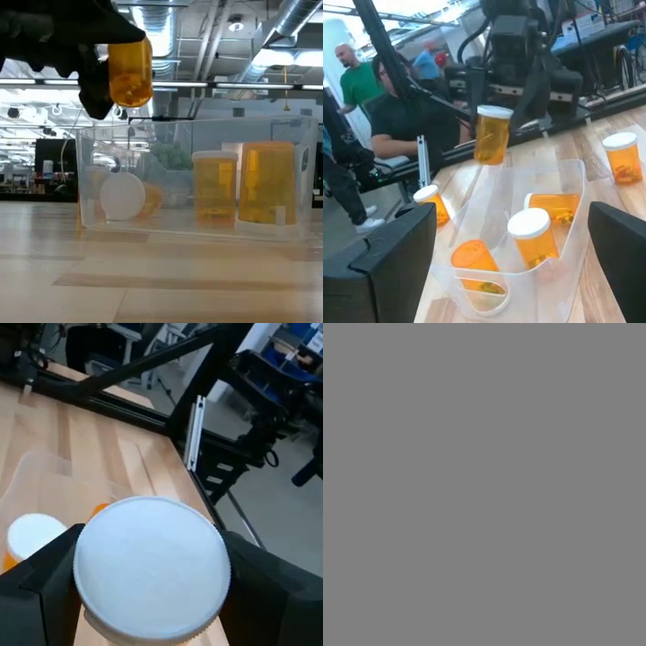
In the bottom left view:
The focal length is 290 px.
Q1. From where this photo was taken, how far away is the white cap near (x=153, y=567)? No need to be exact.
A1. Approximately 9 centimeters

